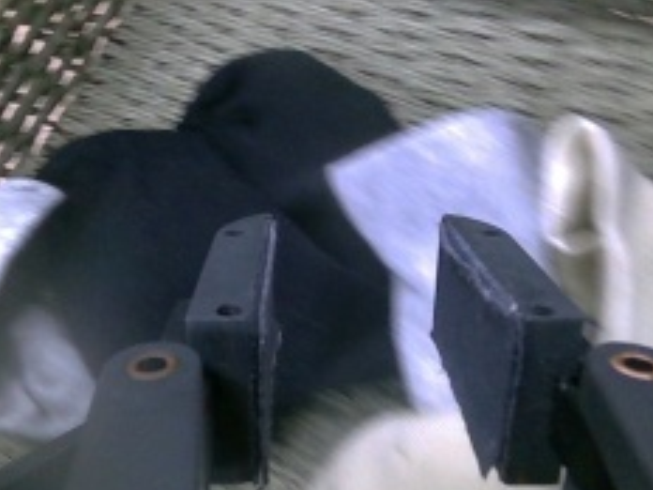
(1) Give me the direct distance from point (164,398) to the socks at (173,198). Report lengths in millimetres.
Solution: I'd say 168 millimetres.
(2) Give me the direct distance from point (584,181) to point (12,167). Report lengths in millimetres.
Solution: I'd say 222 millimetres.
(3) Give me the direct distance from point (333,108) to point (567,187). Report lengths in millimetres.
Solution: I'd say 89 millimetres.
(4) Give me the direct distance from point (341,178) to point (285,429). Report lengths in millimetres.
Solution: I'd say 87 millimetres.
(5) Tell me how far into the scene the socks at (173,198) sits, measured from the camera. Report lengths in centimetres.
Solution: Approximately 22.4 centimetres.
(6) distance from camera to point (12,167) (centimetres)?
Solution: It's about 25.4 centimetres away.
